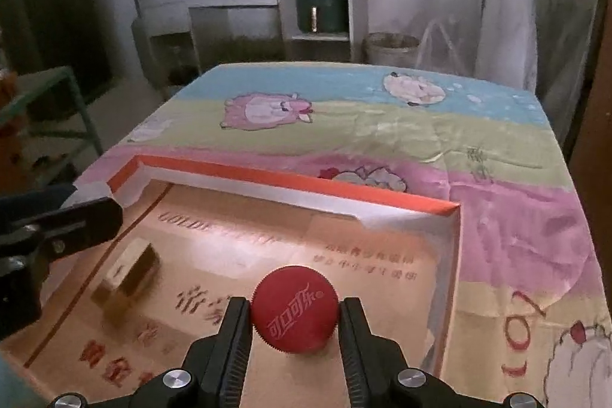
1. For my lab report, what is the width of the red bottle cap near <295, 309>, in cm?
About 2.7 centimeters
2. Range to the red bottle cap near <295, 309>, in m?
About 0.112 meters
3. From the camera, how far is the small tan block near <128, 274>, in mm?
About 241 millimeters
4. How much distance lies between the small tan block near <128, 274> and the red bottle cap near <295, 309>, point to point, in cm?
About 17.7 centimeters
